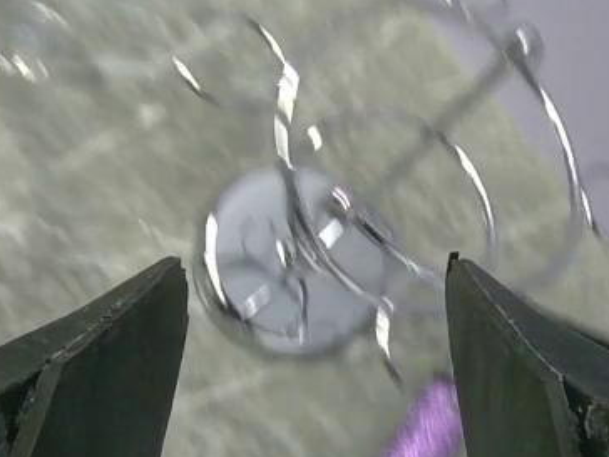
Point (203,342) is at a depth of 0.462 m.
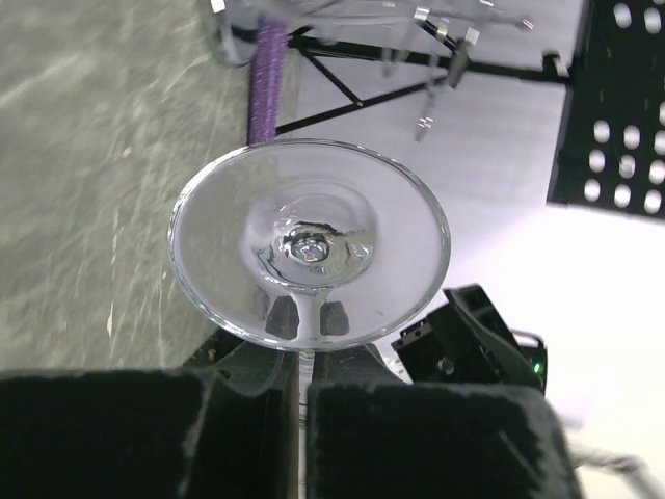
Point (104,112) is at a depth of 0.280 m.
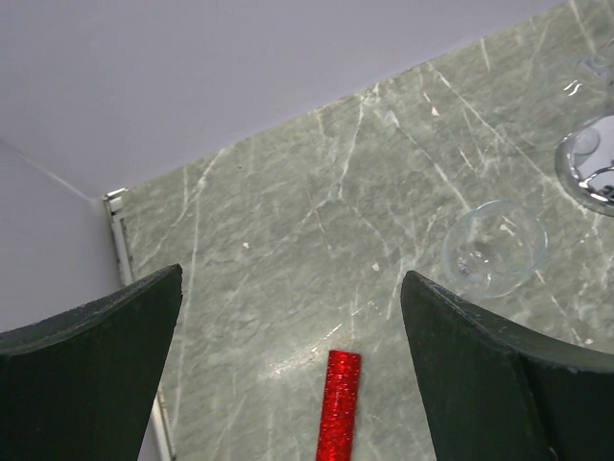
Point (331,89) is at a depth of 0.578 m.
